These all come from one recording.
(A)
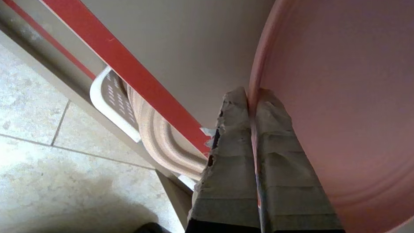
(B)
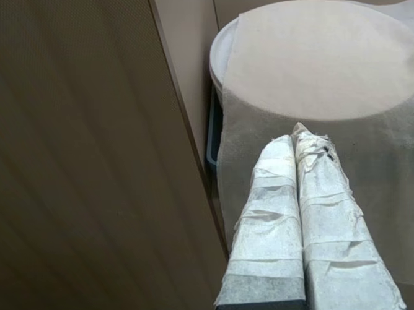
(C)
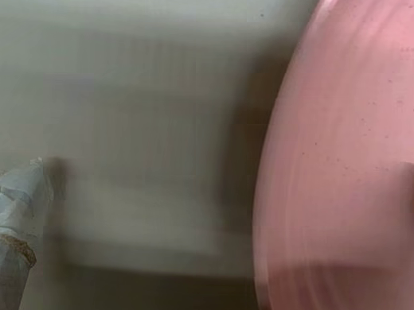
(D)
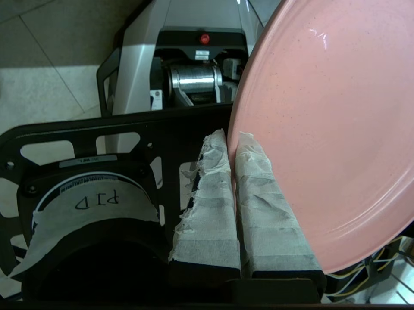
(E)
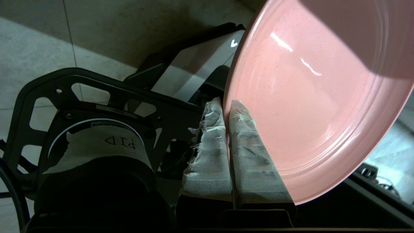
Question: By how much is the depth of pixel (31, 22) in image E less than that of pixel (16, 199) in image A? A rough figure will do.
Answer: 9 cm

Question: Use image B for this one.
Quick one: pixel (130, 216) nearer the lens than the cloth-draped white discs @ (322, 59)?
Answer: no

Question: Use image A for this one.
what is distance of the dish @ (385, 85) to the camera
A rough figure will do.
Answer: ~19 cm

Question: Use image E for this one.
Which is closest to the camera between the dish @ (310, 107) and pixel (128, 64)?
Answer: the dish @ (310, 107)

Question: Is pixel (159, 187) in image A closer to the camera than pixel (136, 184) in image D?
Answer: no

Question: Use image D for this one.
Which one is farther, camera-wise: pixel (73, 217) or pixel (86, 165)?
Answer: pixel (86, 165)

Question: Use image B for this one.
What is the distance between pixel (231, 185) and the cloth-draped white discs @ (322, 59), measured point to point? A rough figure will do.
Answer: ~16 cm

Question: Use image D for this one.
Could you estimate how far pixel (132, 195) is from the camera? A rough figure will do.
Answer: ~19 cm

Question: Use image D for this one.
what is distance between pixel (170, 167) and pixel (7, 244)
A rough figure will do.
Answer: ~14 cm

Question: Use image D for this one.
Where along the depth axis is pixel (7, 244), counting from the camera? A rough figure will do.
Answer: ~21 cm

